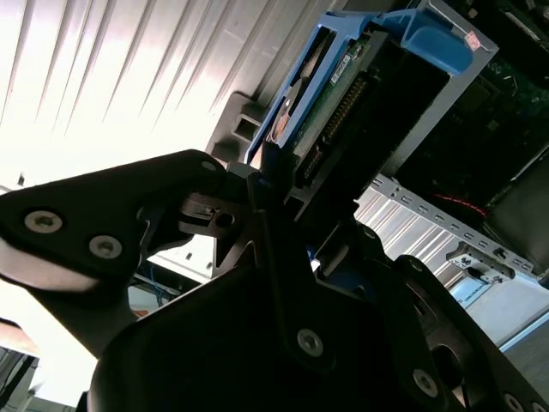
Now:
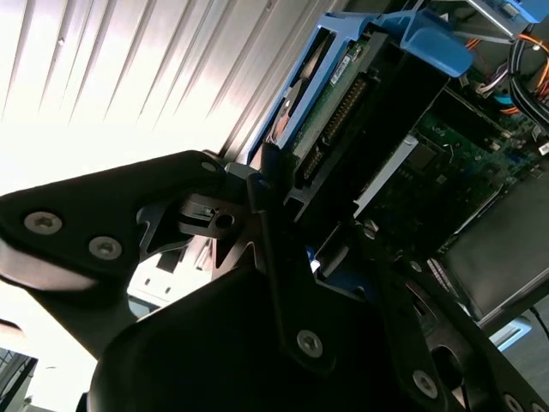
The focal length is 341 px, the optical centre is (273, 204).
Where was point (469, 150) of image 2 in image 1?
[526, 91]
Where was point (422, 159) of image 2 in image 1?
[474, 100]
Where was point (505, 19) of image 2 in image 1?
out of view
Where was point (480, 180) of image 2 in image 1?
[541, 121]
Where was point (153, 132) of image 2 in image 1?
[182, 71]
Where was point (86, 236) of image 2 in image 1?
on the gripper
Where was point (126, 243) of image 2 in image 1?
on the gripper
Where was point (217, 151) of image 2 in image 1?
[251, 94]
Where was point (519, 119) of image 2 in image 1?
out of view
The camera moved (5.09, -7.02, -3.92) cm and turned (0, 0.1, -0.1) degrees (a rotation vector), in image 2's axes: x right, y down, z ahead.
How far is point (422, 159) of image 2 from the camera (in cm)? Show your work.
Match in image 1: (474, 100)
Lens distortion: small
Without the rotation = (474, 100) rotated by (0, -0.1, 0.1) degrees = (473, 100)
Disparity in y = 100 - 159 = -59 px
Pixels from centre = 100 - 204 = -104 px
Depth = (focal length × move down - pixels from centre × move ahead) / disparity = (341 × (-7.02) - (-104) × (-3.92)) / (-59) = (-2393.82 - 407.68) / (-59) = -2801.5 / (-59) = 47.5 cm
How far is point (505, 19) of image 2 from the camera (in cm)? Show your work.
Match in image 1: out of view, so can't triangulate
Depth by eye ≈ 26.1 cm
